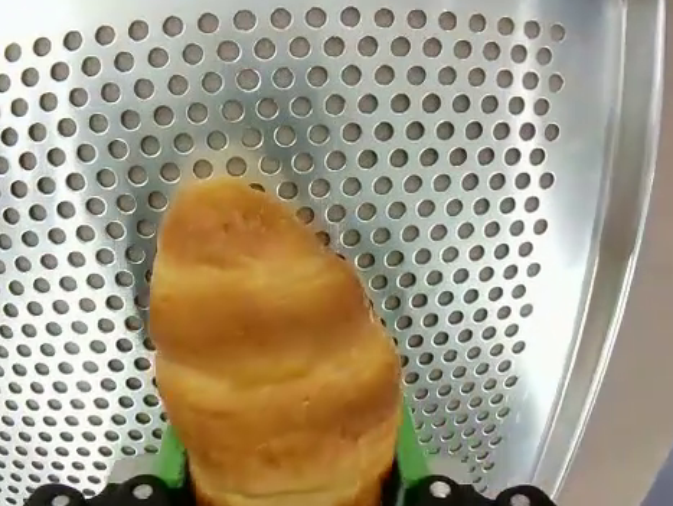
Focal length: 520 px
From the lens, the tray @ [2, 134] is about 109 mm away.
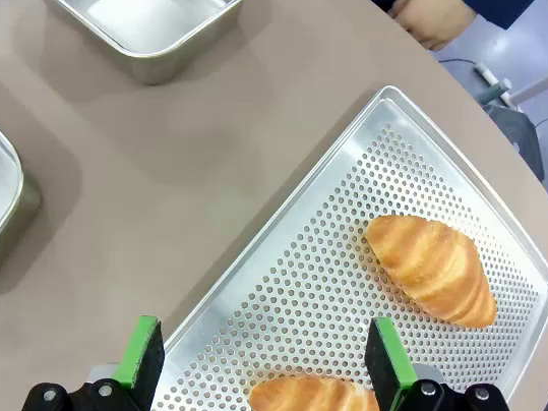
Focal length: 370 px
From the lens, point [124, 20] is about 273 mm away.
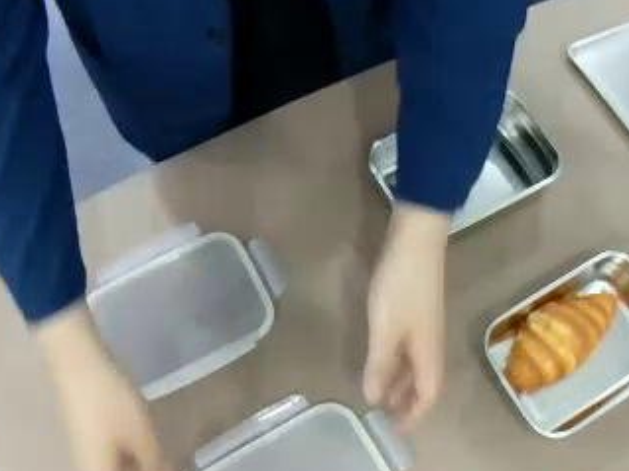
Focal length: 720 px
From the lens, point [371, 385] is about 596 mm away.
